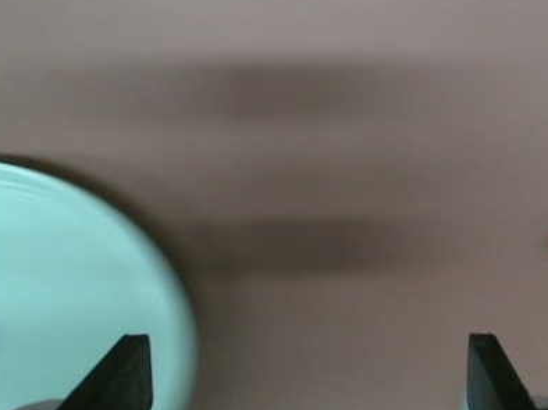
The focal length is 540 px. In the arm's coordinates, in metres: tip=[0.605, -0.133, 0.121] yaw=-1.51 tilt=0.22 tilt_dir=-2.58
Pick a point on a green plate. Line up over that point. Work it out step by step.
Green plate: pixel (36, 275)
Where the gripper would land: (299, 192)
Offset right in the image: about -0.137 m
Offset up in the image: about -0.035 m
Image right, in the arm's axes = (cos(yaw), sin(yaw)) = (cos(-1.51), sin(-1.51)) = (0.061, -0.998)
Image up, in the arm's axes = (-sin(yaw), cos(yaw)) = (0.998, 0.061)
Move = offset right * image right + offset up * image up = -0.137 * (0.061, -0.998) + (-0.035) * (0.998, 0.061) = (-0.043, 0.135) m
New position = tip + move = (0.605, -0.133) + (-0.043, 0.135) = (0.562, 0.002) m
Length of the move = sqrt((-0.043)^2 + 0.135^2) = 0.142 m
Lined up already (within 0.02 m)? 0.142 >= 0.02, so no
